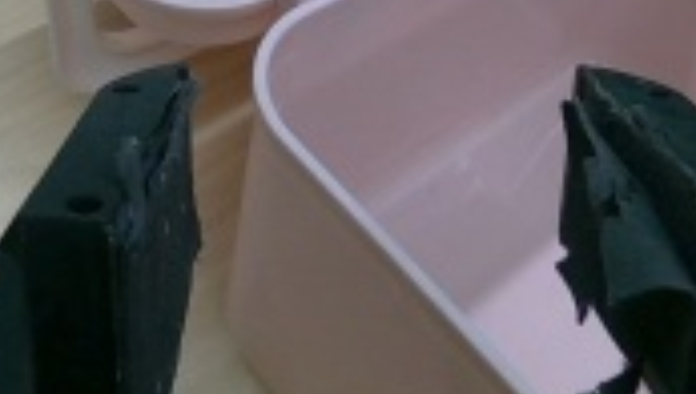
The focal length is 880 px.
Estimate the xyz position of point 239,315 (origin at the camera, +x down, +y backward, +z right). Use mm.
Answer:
(34, -257, -32)

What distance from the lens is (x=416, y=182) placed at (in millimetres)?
327

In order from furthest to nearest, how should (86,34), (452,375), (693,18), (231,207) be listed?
(693,18), (231,207), (86,34), (452,375)

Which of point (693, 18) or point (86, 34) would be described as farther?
point (693, 18)

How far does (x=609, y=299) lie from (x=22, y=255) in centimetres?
5.4

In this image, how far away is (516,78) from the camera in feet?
1.096

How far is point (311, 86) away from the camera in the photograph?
0.218m

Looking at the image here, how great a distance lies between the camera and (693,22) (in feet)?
1.100

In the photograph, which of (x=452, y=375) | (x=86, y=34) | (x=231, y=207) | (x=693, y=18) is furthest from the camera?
(x=693, y=18)

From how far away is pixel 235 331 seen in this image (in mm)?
272

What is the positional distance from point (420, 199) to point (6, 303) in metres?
0.262

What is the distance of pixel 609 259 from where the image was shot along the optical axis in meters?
0.087

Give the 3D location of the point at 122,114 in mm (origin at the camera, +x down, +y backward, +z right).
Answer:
(-9, -91, -24)

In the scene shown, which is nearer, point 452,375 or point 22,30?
point 452,375

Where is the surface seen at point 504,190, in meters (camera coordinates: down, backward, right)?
(-0.003, -0.334, 0.058)

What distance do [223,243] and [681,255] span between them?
0.229 m

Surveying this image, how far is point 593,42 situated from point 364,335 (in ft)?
0.681

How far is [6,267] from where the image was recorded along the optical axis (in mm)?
71

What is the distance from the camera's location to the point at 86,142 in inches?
3.37

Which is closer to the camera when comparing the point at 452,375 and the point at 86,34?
the point at 452,375

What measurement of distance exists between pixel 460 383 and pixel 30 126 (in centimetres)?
20.3

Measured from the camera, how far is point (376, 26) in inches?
8.70
